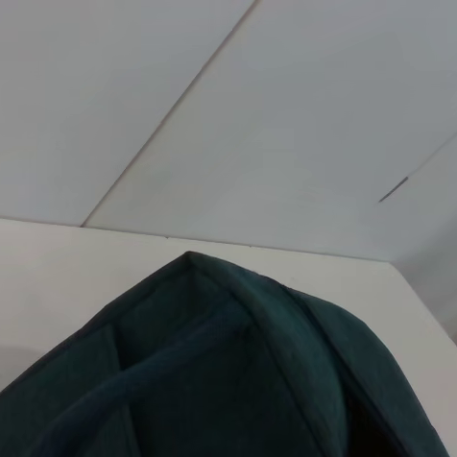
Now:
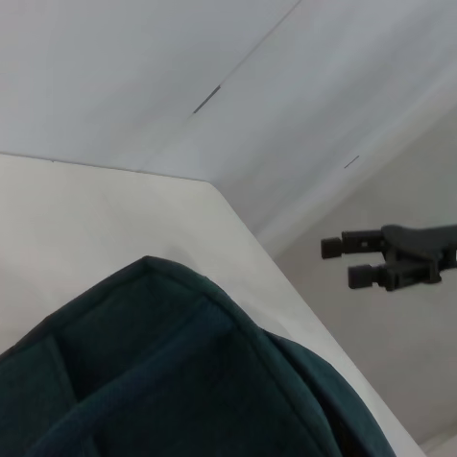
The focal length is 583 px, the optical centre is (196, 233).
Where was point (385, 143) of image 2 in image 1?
out of view
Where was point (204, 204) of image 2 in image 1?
[385, 286]
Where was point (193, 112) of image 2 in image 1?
[380, 201]
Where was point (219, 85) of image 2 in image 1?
[408, 177]
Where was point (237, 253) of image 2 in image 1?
[420, 338]
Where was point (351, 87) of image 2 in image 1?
out of view
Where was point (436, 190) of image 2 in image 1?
out of view
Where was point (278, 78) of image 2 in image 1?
out of view
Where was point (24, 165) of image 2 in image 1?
[228, 250]
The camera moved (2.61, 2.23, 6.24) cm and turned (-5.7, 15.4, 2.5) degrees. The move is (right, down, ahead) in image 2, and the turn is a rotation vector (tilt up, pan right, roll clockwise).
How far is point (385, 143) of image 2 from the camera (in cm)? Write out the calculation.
In image 1: out of view, so can't triangulate
Depth ≈ 140.3 cm
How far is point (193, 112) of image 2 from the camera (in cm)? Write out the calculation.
In image 1: (380, 201)
Lens distortion: small
Corrected for the turn = (380, 201) rotated by (5.7, -15.4, -2.5) degrees = (216, 140)
Parallax in y = 140 − 112 = 28 px
Pixels from centre = 140 − 233 = -93 px
Depth = (focal length × move down − pixels from centre × move ahead) ÷ parallax = (583 × 2.23 − (-93) × 6.24) ÷ 28 = (1300.09 − (-580.32)) ÷ 28 = 1880.41 ÷ 28 = 67.2 cm
